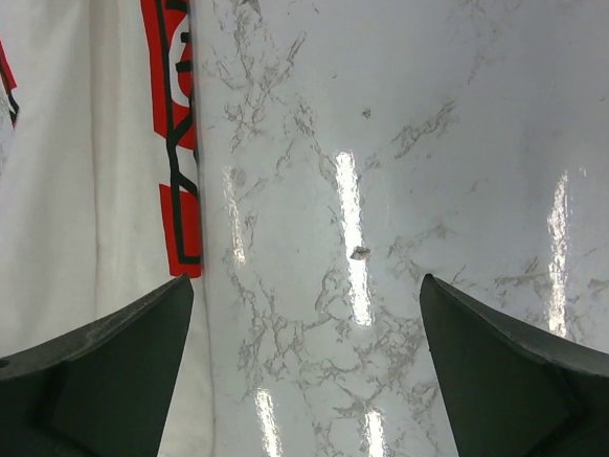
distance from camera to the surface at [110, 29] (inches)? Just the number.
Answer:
11.4
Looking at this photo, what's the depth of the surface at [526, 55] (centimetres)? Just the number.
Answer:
18.6
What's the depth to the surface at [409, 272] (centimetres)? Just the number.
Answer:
23.7
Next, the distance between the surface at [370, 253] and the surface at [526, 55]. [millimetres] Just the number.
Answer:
128
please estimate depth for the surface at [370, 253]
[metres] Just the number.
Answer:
0.245
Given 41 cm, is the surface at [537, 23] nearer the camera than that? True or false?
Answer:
True.
